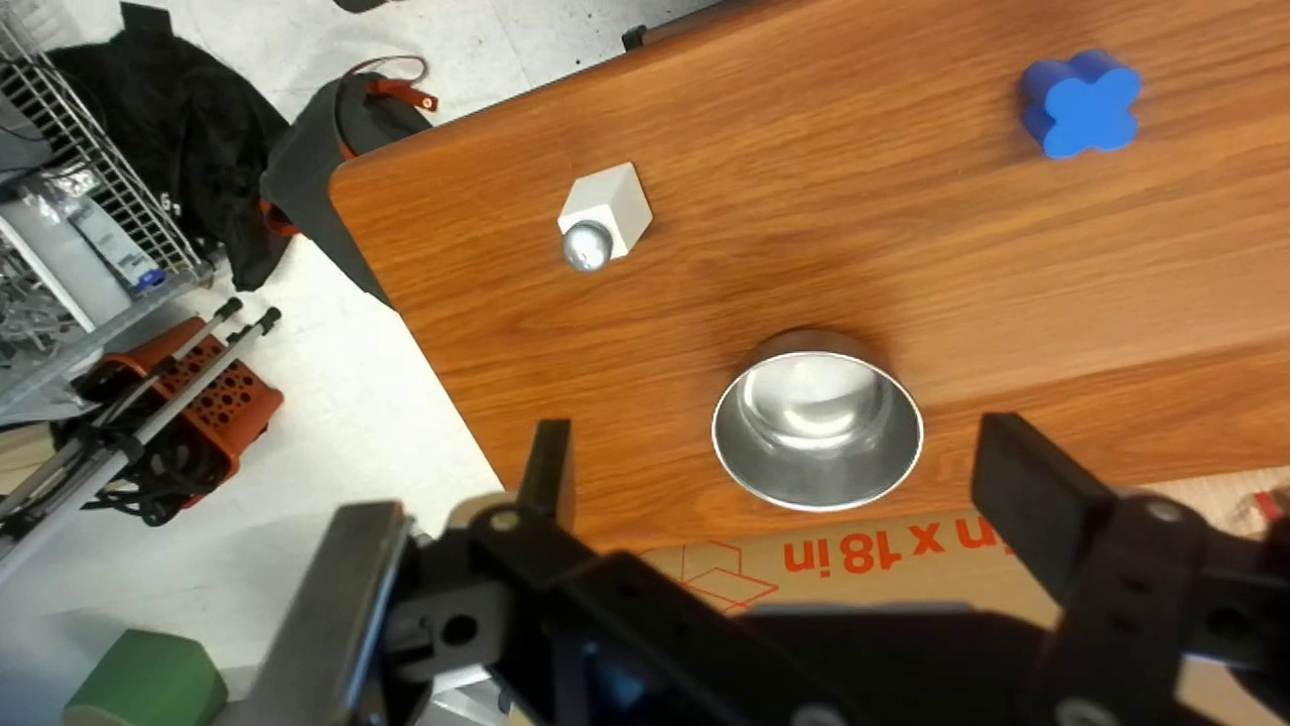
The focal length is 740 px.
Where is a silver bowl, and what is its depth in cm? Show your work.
Pixel: (817, 419)
Opposite edges: (741, 372), (899, 483)
Apparent size = √((899 - 741)² + (483 - 372)²) = 193 px
Physical size ≈ 11.5 cm
Distance from the camera = focal length · physical size / apparent size = 740 · 11.5 / 193 = 44.1 cm
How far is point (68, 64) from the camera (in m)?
1.24
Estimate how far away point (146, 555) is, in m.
2.25
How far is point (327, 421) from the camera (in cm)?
178.6
